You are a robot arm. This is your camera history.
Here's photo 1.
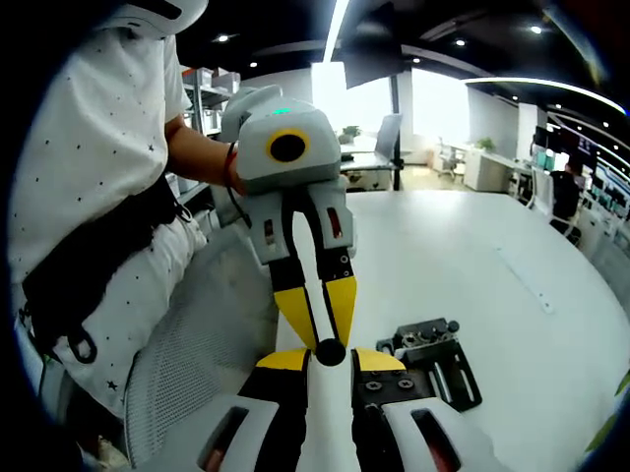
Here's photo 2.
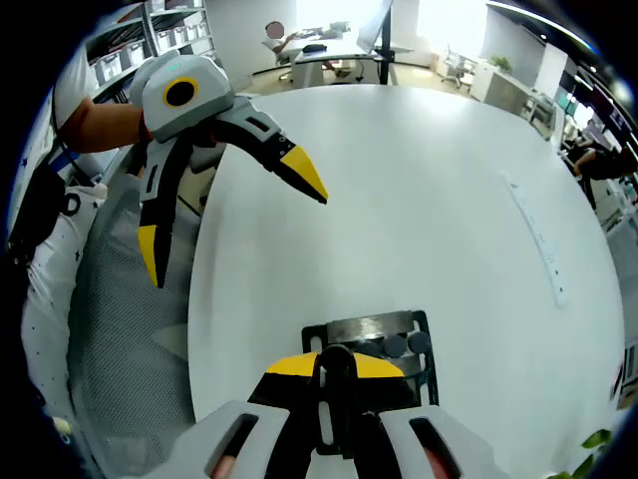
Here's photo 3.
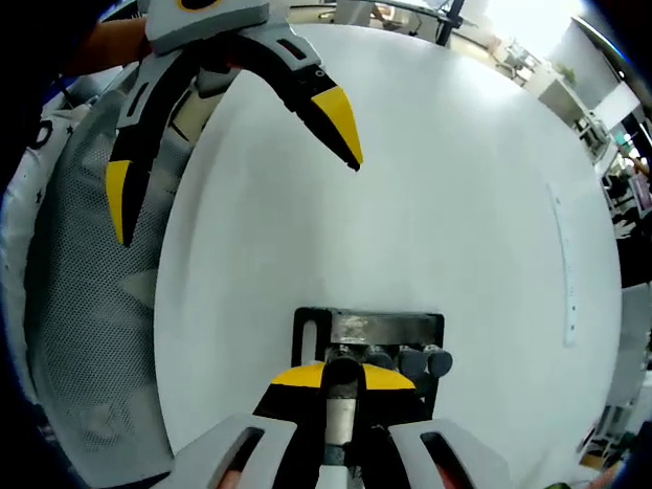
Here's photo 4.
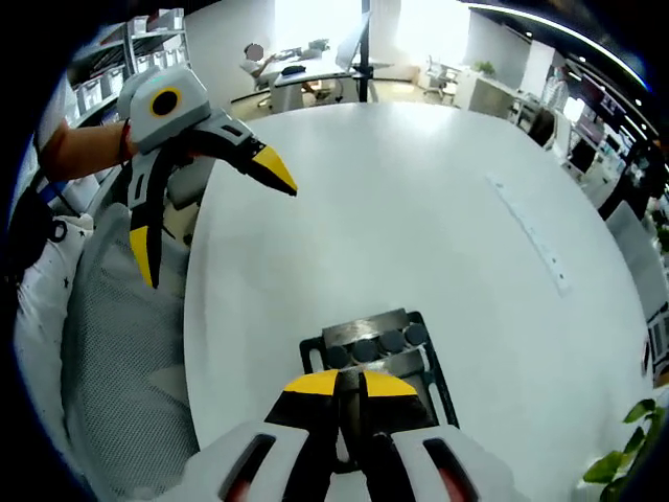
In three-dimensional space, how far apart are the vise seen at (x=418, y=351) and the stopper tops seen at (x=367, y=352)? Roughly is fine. about 5 centimetres
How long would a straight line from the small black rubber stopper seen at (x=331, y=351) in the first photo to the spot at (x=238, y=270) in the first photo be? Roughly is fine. about 29 centimetres
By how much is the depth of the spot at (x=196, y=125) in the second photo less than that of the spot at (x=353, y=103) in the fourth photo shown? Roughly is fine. 44 centimetres
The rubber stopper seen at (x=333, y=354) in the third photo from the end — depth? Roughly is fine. about 12 centimetres
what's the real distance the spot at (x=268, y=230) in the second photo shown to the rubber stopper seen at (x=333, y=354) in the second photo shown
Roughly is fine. about 20 centimetres
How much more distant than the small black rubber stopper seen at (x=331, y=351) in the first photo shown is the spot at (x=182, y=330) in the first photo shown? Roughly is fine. about 10 centimetres
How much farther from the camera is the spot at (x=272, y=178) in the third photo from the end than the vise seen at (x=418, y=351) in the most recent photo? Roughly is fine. 15 centimetres
